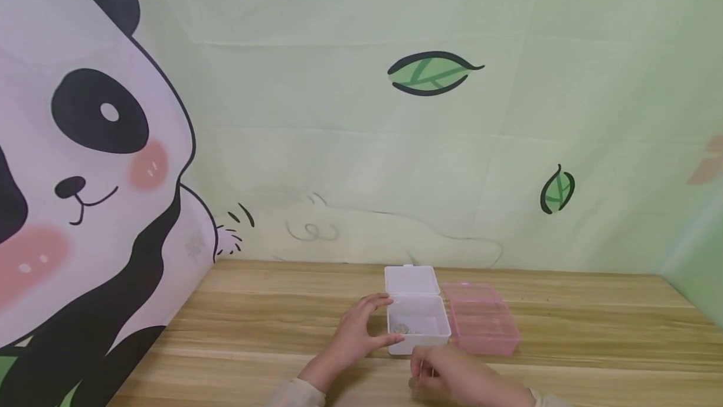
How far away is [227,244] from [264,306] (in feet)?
0.627

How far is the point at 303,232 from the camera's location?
2.160 ft

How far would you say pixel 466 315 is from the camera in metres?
0.568

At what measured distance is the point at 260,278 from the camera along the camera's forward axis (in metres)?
0.667

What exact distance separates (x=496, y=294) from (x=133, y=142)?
68.3 centimetres

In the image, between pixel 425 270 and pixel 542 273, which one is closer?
pixel 425 270

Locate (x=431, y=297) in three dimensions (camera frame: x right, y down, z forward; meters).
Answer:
(0.127, 0.189, 0.554)

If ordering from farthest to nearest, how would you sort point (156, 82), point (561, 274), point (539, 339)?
point (561, 274), point (539, 339), point (156, 82)

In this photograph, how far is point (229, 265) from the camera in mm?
697

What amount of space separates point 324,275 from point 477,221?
35.1 centimetres

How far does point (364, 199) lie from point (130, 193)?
14.67 inches

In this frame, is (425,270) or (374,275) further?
(374,275)

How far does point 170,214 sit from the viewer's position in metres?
0.545

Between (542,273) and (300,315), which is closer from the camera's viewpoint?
(300,315)

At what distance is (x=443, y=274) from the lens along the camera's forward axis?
2.222 ft

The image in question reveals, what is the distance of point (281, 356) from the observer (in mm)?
503

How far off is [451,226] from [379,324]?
255 mm

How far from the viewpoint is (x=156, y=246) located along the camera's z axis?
51.9 cm

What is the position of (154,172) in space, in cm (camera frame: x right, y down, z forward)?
(-32.5, -5.4, 48.8)

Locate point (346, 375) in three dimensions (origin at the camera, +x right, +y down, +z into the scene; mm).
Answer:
(-23, 299, 478)

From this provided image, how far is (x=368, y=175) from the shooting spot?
568 mm

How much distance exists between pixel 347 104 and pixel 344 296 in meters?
0.416

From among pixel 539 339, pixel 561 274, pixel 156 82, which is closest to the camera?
pixel 156 82
